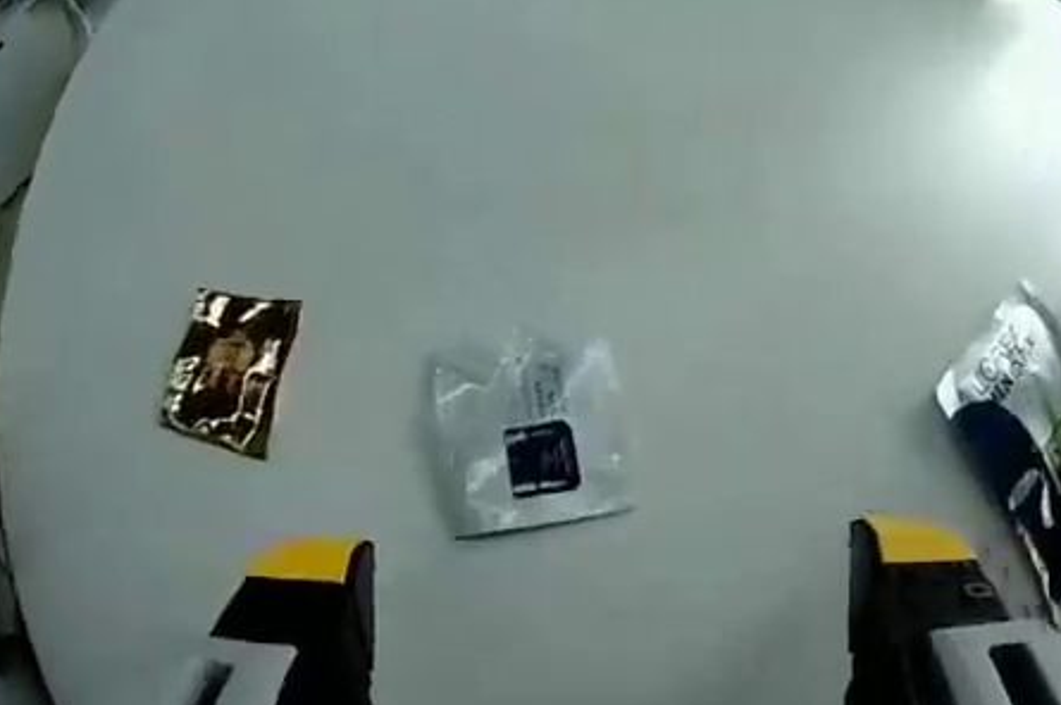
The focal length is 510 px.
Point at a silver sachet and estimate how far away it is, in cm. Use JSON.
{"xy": [525, 439], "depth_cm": 15.9}
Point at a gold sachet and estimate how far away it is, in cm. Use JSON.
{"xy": [232, 370], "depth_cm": 16.0}
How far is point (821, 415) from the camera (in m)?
0.168
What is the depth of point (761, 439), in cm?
16.3
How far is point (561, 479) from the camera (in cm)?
15.3
